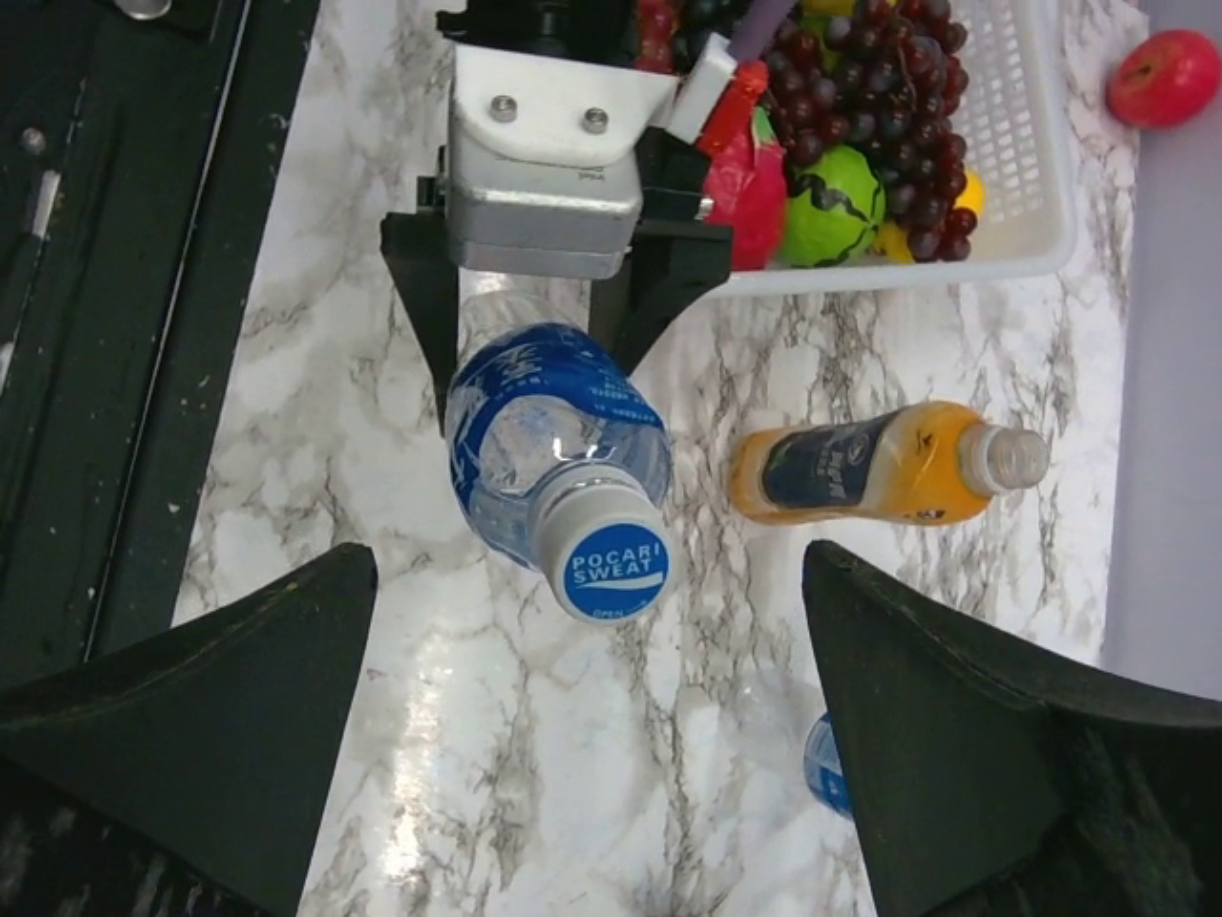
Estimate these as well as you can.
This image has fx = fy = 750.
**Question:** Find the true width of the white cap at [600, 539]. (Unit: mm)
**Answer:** That'd be about 29 millimetres.

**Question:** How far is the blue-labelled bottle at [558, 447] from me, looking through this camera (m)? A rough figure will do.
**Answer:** Maybe 0.19 metres.

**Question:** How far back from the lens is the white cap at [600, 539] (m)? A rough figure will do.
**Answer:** Somewhere near 0.16 metres.

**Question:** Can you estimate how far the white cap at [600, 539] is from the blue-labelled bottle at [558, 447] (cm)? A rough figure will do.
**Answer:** It comes to 4 centimetres.

